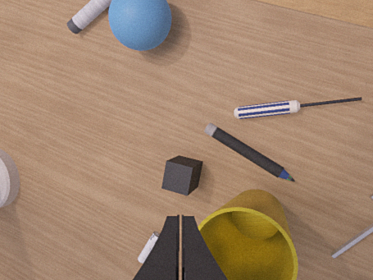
Q: I want to know how far the battery at [148, 246] is from the camera. Roughly is fine. Spell it out.
A: forty centimetres
Q: At what distance from the camera does the surface at [56, 167] appear? Roughly is fine. Spell it out.
A: forty-four centimetres
Q: The surface at [120, 193] farther than the marker at [247, 152] by? Roughly is fine. Spell it out.
A: seven centimetres
Q: I want to know how far the ball at [139, 17] is from the camera. Roughly is fine. Spell it out.
A: thirty-one centimetres
Q: camera to the cup at [252, 245] distance pls
Roughly is fine. Spell it out.
A: thirty-five centimetres
Q: Not the pixel distance, the real one: how far is the marker at [247, 152] from the battery at [148, 246]? Roughly is fine. Spell it out.
A: seventeen centimetres
Q: what is distance of the screwdriver at [280, 108] to the camera
Roughly is fine. Spell it out.
A: thirty-three centimetres
Q: depth of the block at [182, 175]
Roughly is fine. Spell it out.
A: thirty-four centimetres
